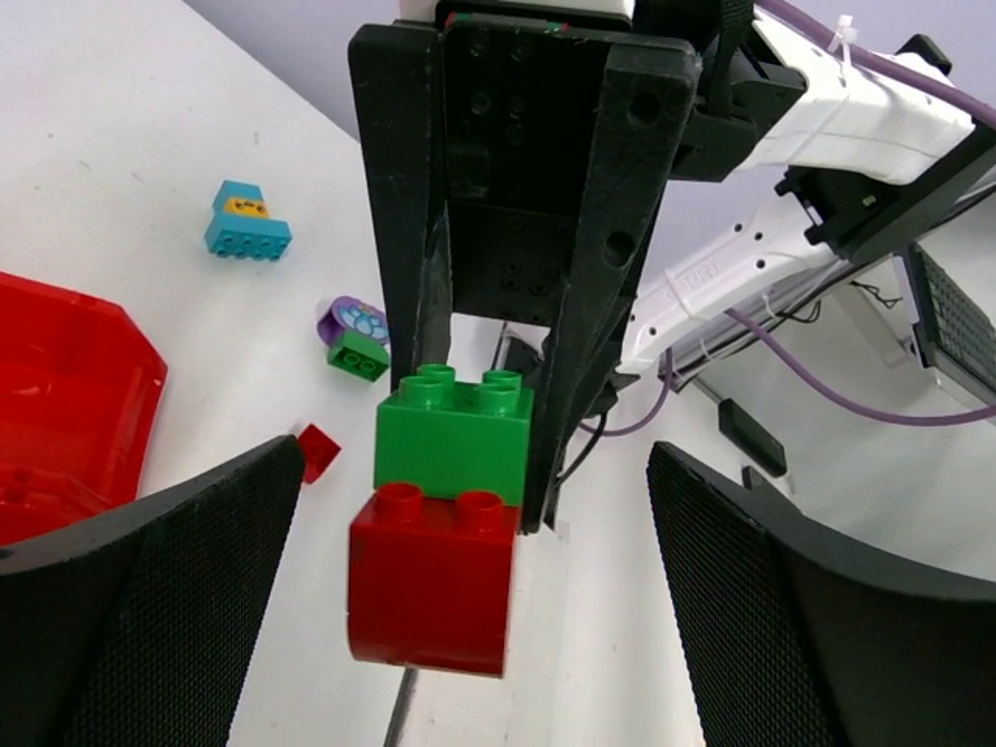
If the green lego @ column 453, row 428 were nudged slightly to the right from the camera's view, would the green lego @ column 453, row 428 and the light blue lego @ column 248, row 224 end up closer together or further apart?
further apart
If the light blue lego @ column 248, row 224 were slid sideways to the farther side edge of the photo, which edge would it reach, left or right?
right
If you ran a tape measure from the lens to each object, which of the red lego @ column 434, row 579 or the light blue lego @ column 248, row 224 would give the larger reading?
the light blue lego
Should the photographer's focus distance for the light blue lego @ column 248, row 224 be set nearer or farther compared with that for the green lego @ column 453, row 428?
farther
